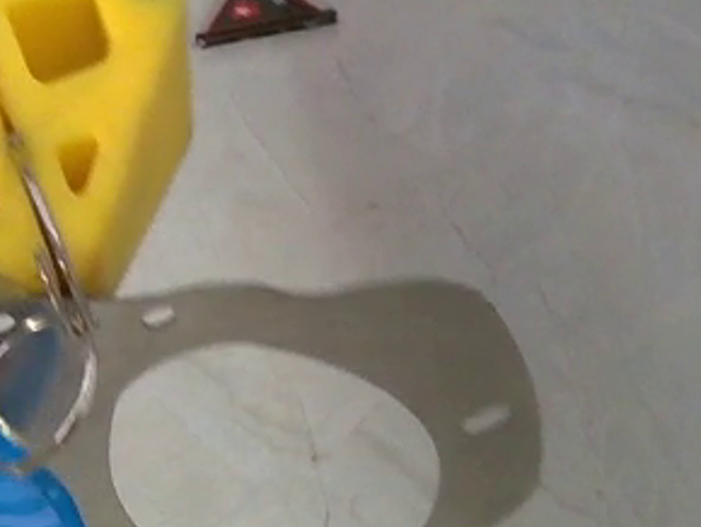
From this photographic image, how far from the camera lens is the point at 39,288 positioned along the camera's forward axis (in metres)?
0.103

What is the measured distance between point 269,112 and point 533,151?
0.114 metres

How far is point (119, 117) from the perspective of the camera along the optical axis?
10.4 cm

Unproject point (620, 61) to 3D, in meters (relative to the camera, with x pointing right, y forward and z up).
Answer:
(0.118, 0.448, 0.091)

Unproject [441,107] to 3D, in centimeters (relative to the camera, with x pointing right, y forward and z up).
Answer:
(3.8, 43.0, 6.9)

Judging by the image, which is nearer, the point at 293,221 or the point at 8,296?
the point at 8,296

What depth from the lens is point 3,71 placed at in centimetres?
10.0

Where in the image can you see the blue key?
[18,516]

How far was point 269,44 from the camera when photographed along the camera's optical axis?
460 mm

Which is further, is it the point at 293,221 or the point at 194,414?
the point at 293,221

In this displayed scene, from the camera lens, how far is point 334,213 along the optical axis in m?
0.392

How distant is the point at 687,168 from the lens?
40.6cm

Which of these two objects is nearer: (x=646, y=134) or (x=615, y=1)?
(x=646, y=134)

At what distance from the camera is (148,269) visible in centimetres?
37.4

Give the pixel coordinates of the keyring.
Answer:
(32,395)

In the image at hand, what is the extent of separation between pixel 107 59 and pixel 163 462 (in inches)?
9.34

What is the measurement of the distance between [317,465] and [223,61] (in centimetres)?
21.6

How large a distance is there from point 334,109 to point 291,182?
0.156 ft

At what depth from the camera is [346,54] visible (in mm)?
455
